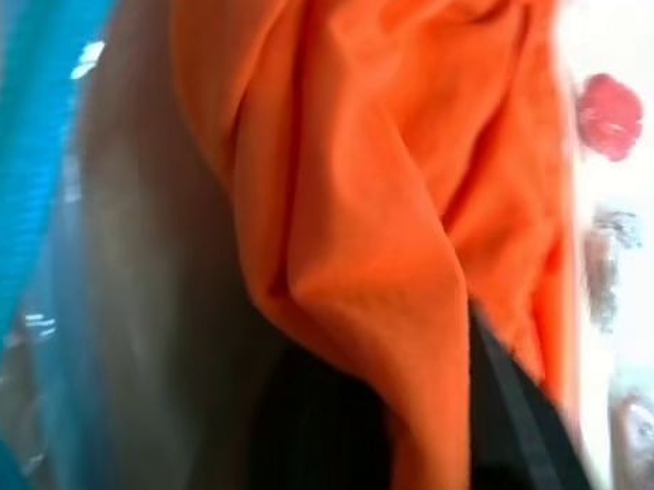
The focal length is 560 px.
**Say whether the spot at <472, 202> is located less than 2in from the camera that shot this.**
no

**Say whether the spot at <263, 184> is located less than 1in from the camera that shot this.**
no

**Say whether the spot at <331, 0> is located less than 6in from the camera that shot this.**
yes

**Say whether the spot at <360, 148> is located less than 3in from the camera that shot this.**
yes

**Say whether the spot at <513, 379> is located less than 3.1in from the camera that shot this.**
yes

